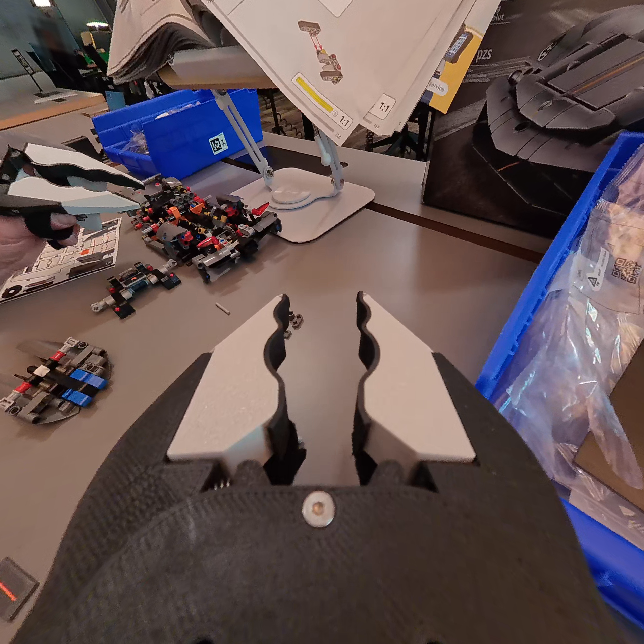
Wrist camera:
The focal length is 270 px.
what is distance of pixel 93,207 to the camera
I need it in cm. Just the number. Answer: 28.0
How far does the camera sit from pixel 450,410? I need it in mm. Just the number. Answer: 73
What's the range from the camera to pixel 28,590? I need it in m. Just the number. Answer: 0.154
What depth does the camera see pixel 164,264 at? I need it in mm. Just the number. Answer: 362
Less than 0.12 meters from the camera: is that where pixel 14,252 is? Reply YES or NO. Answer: NO
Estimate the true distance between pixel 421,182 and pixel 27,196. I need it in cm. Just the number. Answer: 47.8
